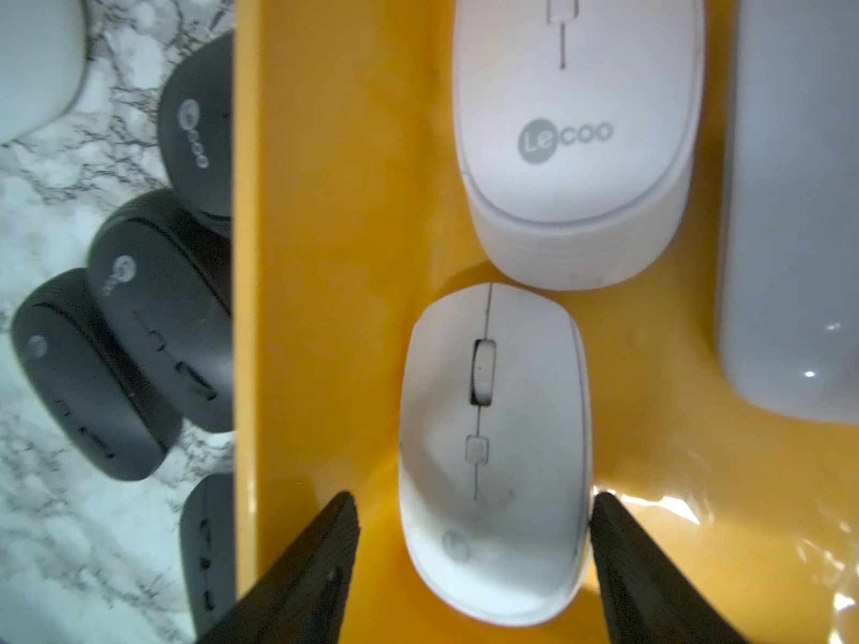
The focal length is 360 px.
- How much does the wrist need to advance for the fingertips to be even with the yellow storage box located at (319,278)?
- Close to 15 mm.
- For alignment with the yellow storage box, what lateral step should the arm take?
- Probably 37 mm to the left.
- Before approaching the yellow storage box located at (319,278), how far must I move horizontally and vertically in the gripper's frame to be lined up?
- Move 37 mm to the left and 58 mm up.
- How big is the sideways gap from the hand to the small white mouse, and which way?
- Estimate: 4 mm to the right.
